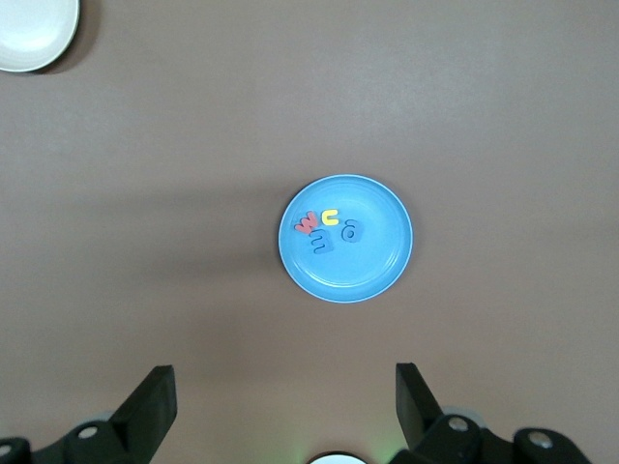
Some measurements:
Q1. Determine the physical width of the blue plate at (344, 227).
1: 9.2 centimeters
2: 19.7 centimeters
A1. 2

